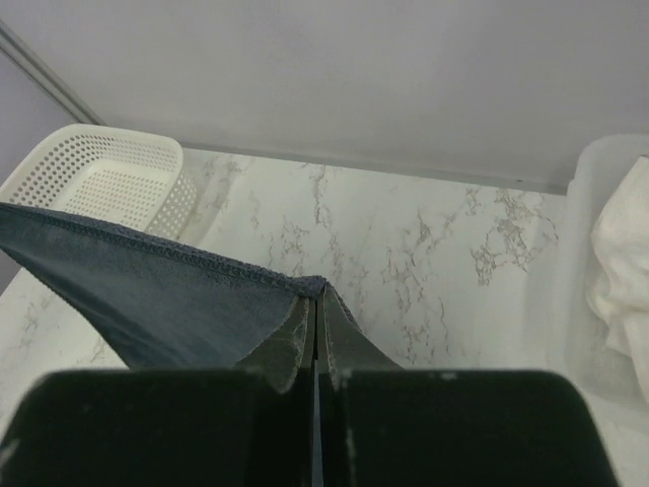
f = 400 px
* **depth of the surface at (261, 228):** 57.9 centimeters
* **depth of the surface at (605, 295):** 35.8 centimeters
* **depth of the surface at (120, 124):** 77.5 centimeters
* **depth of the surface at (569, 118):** 40.4 centimeters
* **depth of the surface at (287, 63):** 47.8 centimeters
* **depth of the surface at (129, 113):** 72.1 centimeters
